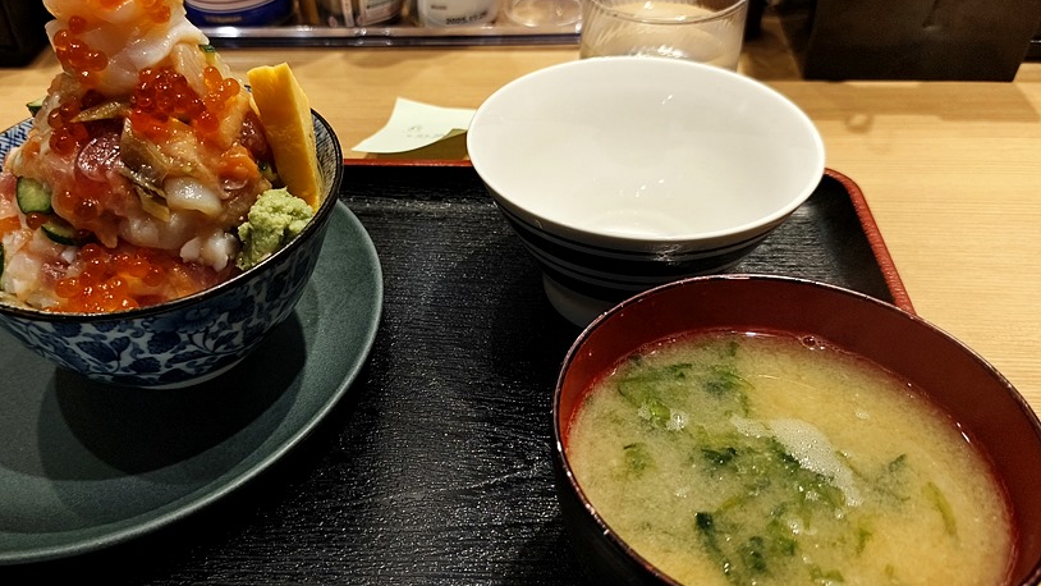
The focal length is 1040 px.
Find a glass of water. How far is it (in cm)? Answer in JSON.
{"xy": [665, 10], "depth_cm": 48.1}
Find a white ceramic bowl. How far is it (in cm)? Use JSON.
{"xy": [640, 172], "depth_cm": 40.1}
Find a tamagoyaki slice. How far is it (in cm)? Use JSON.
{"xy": [288, 129], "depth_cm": 32.0}
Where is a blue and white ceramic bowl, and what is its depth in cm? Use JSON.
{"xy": [136, 330], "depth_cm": 28.6}
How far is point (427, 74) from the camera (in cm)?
55.6
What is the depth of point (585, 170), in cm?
39.9
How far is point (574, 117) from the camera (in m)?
0.396
